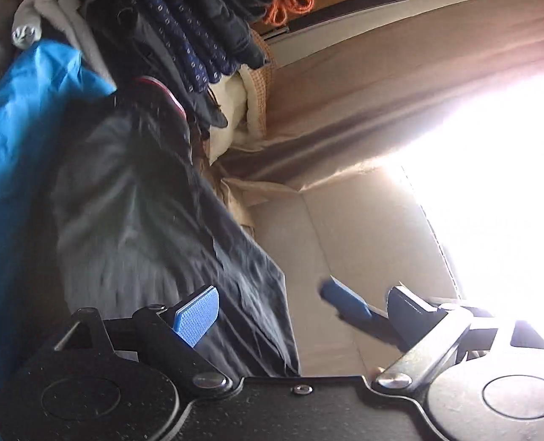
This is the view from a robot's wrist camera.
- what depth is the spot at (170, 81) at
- about 0.294 m
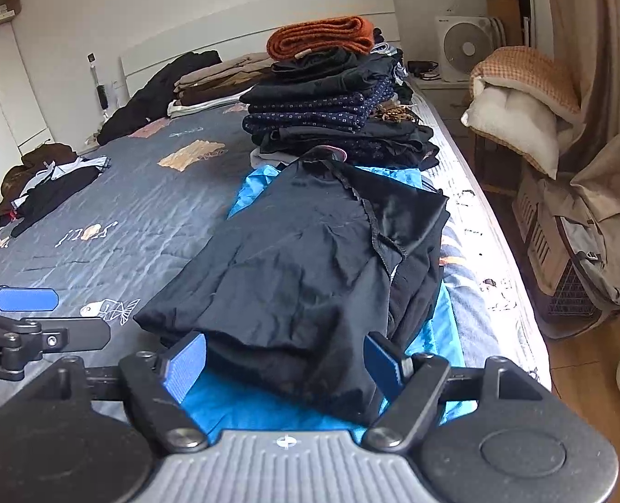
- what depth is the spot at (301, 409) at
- about 0.267 m
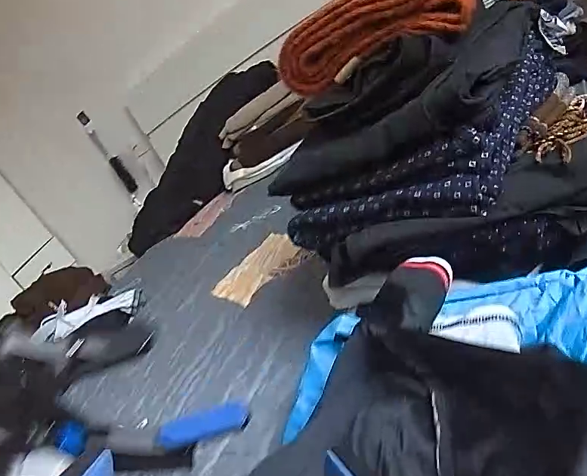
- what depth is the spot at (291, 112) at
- about 1.499 m
